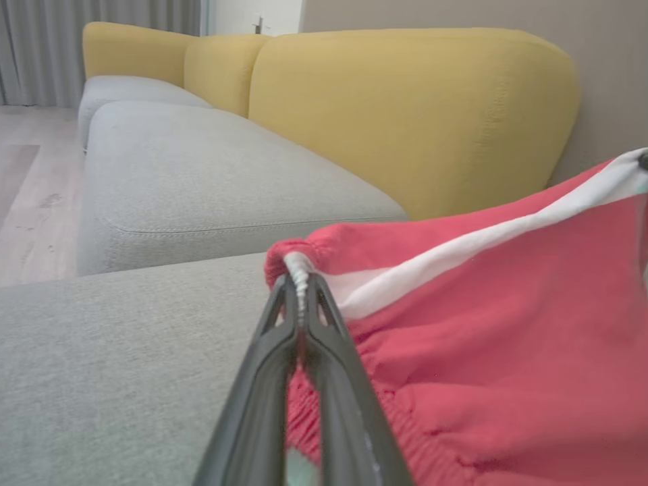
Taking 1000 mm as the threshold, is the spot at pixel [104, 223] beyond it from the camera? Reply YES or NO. NO
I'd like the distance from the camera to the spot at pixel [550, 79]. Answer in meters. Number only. 0.612
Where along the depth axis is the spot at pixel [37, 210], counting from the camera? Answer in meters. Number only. 1.035
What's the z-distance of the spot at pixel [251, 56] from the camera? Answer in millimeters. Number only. 1400
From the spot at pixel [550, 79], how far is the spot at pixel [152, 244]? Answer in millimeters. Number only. 714
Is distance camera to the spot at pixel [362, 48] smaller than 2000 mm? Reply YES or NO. YES
